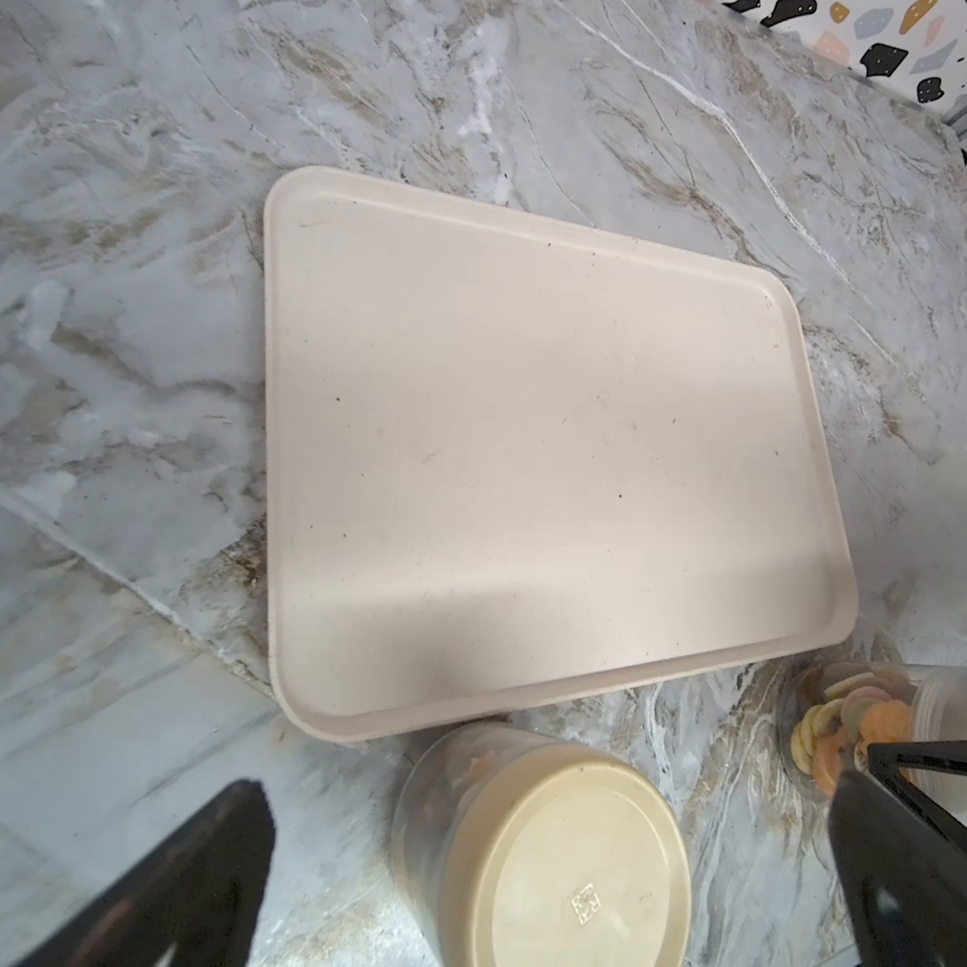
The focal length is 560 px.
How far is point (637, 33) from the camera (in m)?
0.455
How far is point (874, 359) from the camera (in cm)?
50.2
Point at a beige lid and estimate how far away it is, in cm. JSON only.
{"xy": [564, 867], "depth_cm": 17.1}
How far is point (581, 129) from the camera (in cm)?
40.2
